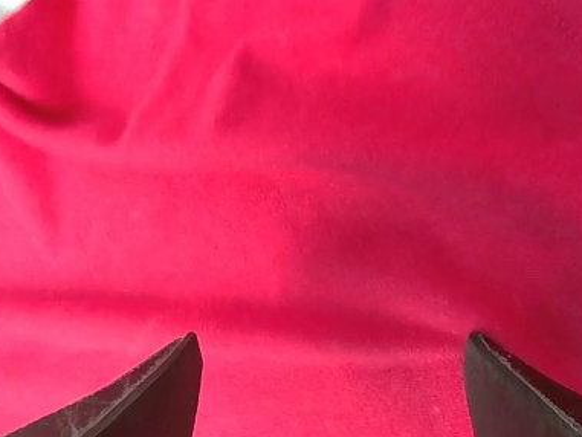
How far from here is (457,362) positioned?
14.6cm

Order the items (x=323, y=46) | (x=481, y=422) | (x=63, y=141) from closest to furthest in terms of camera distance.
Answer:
(x=481, y=422) < (x=323, y=46) < (x=63, y=141)

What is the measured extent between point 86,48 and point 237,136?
0.061 metres

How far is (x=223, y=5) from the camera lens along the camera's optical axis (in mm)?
166

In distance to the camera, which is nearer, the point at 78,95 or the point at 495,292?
the point at 495,292

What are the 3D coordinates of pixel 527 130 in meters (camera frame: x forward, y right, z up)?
(0.131, 0.053, 0.020)

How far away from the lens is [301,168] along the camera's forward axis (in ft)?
0.529

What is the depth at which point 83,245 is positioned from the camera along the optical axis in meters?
0.207

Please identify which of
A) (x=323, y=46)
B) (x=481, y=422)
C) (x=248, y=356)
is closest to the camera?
(x=481, y=422)

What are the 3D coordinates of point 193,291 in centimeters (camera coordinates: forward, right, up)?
(18.5, -3.0, -2.3)

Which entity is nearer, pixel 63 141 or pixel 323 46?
pixel 323 46

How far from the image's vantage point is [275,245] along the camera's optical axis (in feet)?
0.552

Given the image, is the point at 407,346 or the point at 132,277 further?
the point at 132,277

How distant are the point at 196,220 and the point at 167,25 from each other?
5.6 centimetres

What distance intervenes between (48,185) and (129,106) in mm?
46

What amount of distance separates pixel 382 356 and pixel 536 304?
0.043 metres

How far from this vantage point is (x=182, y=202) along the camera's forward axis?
0.184 meters

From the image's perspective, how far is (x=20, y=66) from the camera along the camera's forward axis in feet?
0.669

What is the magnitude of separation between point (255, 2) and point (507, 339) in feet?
0.351

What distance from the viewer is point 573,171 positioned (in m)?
0.127

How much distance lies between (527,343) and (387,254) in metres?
0.041

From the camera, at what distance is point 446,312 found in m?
0.145

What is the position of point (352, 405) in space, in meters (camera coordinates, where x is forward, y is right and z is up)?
(0.163, 0.017, -0.052)
